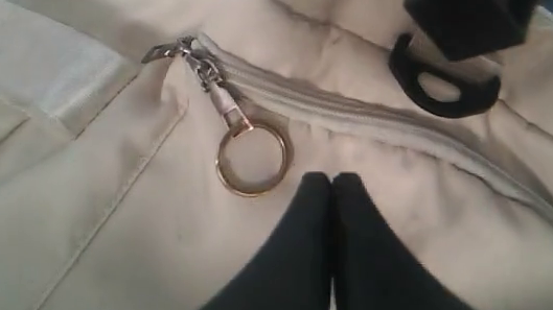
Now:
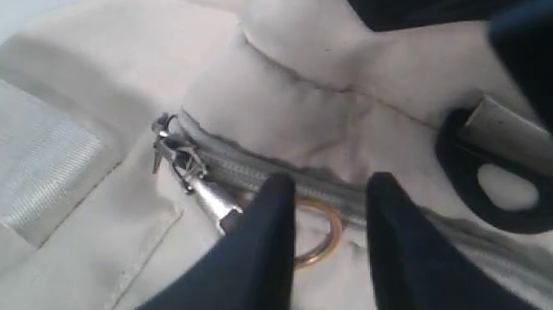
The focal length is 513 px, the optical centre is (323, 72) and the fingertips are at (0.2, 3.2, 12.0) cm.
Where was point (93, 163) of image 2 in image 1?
[118, 74]
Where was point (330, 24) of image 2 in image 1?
out of view
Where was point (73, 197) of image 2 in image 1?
[103, 100]
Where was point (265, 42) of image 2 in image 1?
out of view
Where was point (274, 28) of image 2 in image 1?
out of view
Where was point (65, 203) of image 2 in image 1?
[97, 103]
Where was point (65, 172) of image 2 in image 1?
[98, 79]
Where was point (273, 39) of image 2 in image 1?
out of view
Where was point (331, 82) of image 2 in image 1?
[315, 17]
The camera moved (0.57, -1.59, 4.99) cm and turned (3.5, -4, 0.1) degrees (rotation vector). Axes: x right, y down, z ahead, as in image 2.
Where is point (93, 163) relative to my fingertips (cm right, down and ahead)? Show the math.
In image 1: (118, 74)
Lens distortion: small
With the camera's turn undone = (118, 74) rotated by (-3.5, 4, -0.1) degrees = (158, 105)
Parallax in x = 158 - 93 = 65 px
Pixels from centre = 158 - 323 = -165 px
Depth = (focal length × move right - pixels from centre × move ahead) / parallax = (513 × 0.57 - (-165) × 4.99) / 65 = (292.41 - (-823.35)) / 65 = 1115.76 / 65 = 17.2 cm
Right of the camera = (x - centre x) × depth / focal length = (93 - 323) × 17.2 / 513 = -7.7 cm
Down from the camera = (y - centre y) × depth / focal length = (163 - 72) × 17.2 / 513 = 3.1 cm
From the fingertips = (right, down, depth) - fingertips = (-7.7, 3.1, 17.2) - (0.2, 3.2, 12.0) = (-7.9, -0.1, 5.2) cm
Is that point where the fingertips would close? no
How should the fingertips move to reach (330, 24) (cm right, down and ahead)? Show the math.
In image 1: out of view, so can't triangulate
Depth ≈ 15.9 cm
Right of the camera = (x - centre x) × depth / focal length = (330 - 323) × 15.9 / 513 = 0.2 cm
Down from the camera = (y - centre y) × depth / focal length = (24 - 72) × 15.9 / 513 = -1.5 cm
From the fingertips = (right, down, depth) - fingertips = (0.2, -1.5, 15.9) - (0.2, 3.2, 12.0) = (0.0, -4.7, 3.9) cm
Is that point where the fingertips would close? no
